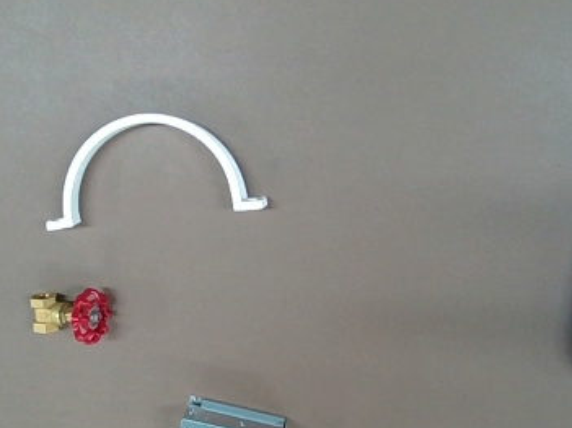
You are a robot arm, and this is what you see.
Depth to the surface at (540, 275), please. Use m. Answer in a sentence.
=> The depth of the surface at (540, 275) is 0.571 meters.
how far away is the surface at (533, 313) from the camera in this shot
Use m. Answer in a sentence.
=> The z-distance from the camera to the surface at (533, 313) is 0.576 meters.
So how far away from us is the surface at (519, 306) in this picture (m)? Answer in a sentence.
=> The surface at (519, 306) sits 0.576 meters from the camera.
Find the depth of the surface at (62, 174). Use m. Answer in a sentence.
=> The camera is separated from the surface at (62, 174) by 0.579 meters.
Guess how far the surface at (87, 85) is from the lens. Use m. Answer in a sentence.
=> The surface at (87, 85) sits 0.567 meters from the camera.
